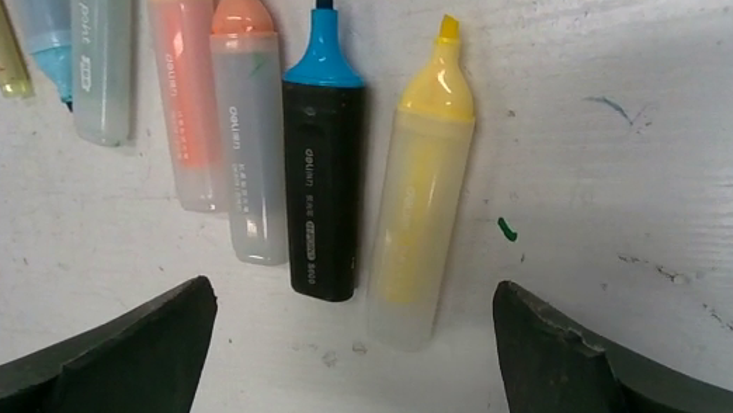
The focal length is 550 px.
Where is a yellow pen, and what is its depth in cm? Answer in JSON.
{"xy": [436, 111], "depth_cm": 15.2}
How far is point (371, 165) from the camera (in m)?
0.179
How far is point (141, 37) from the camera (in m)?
0.204
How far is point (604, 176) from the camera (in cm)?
15.0
